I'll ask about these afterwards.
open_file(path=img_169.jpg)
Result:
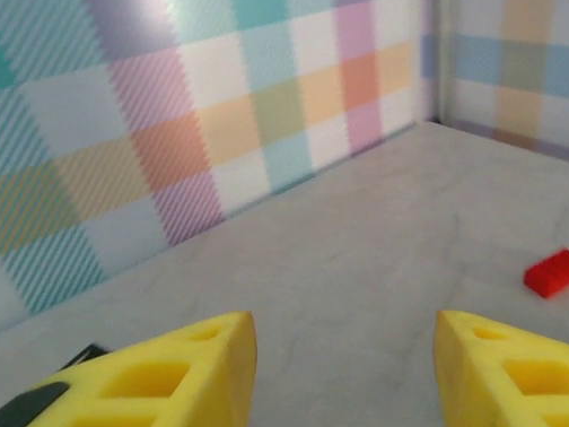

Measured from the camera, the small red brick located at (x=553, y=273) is 18.4 inches away.
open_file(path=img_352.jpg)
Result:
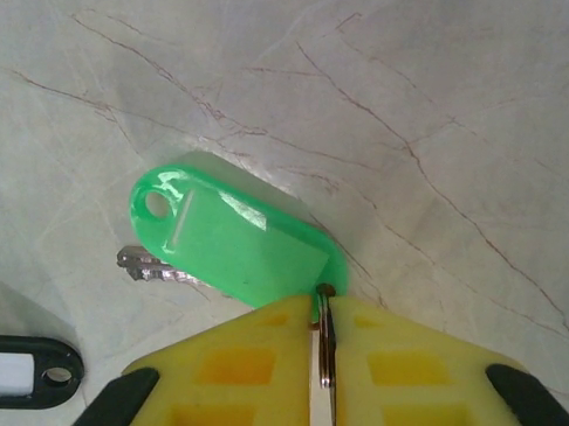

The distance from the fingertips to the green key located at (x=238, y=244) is 0.9 inches.
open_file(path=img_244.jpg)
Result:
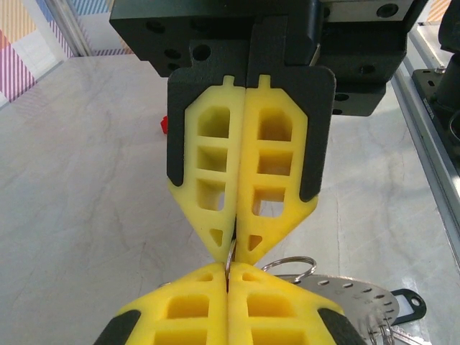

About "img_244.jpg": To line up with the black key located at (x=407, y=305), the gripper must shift right.
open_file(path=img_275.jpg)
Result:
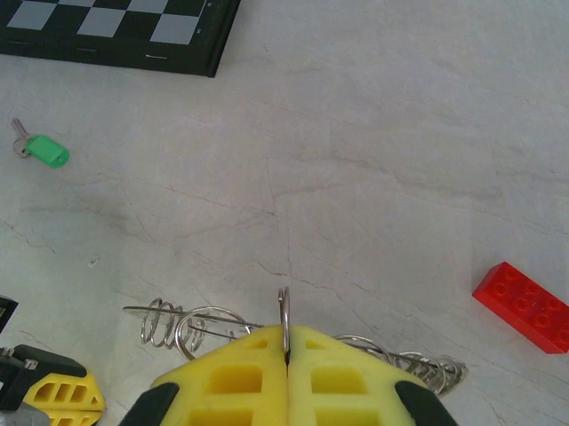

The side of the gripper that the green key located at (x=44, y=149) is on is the left.
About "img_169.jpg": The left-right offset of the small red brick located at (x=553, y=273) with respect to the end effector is 8.9 inches to the right.
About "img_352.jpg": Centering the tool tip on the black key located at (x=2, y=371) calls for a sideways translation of 3.2 inches to the left.
